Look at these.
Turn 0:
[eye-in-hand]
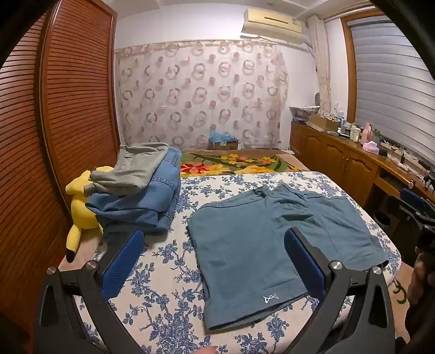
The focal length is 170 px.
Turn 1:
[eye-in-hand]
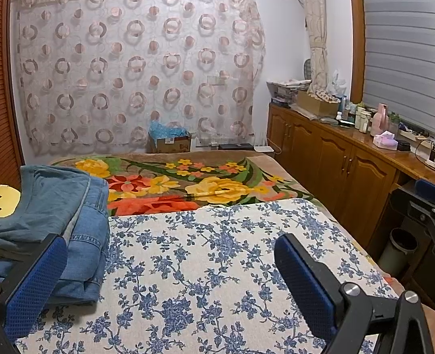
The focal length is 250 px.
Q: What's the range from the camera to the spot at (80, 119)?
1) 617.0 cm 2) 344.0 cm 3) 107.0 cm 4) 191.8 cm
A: 4
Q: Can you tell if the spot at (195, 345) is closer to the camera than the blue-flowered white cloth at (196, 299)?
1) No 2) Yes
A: 2
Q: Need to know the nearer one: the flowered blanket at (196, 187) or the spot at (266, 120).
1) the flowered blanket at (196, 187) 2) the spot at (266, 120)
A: 1
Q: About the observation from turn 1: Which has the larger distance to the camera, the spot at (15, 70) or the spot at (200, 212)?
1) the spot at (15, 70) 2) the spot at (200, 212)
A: 1
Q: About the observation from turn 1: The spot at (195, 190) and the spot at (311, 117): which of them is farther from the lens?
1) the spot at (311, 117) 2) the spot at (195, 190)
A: 1
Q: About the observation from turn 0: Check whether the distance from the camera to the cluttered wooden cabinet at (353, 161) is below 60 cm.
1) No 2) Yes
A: 1
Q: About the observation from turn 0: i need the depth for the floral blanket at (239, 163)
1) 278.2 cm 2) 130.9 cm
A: 2
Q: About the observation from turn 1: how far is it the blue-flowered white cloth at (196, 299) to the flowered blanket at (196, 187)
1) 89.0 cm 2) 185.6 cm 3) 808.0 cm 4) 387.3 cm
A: 1
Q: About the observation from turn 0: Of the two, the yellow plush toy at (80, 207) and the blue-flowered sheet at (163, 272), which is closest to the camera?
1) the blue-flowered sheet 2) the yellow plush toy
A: 1
